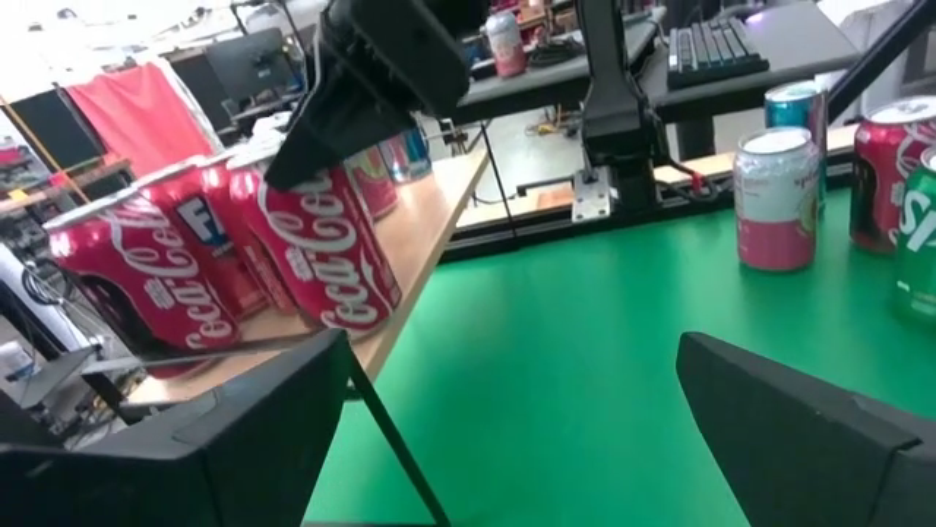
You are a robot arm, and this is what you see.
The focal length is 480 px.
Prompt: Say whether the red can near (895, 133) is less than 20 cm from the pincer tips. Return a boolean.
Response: false

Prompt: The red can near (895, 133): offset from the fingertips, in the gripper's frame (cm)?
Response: The fingertips will meet the red can near (895, 133) after a gripper-frame move of 32.3 cm right, 2.8 cm up and 28.9 cm forward.

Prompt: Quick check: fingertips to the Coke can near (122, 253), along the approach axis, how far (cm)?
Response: The approach depth from the fingertips to the Coke can near (122, 253) is about 16.7 cm.

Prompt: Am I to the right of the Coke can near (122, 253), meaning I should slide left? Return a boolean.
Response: true

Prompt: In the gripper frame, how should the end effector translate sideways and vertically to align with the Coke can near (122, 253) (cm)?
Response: To center the Coke can near (122, 253) on the tool axis, the gripper moves 21.9 cm left and 3.2 cm down.

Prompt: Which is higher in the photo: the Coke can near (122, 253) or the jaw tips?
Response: In the photo, the Coke can near (122, 253) appears higher than the jaw tips.

